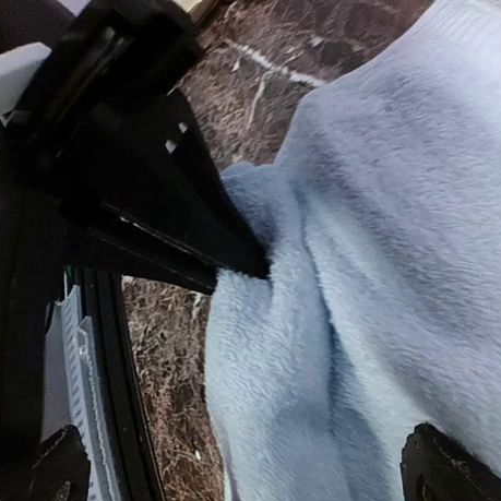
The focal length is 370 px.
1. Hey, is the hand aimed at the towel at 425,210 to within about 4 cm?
No.
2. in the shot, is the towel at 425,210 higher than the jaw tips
Yes.
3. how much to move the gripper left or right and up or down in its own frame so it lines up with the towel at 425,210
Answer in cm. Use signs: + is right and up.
5.5, 5.6
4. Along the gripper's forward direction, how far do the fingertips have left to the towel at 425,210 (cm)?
4.0
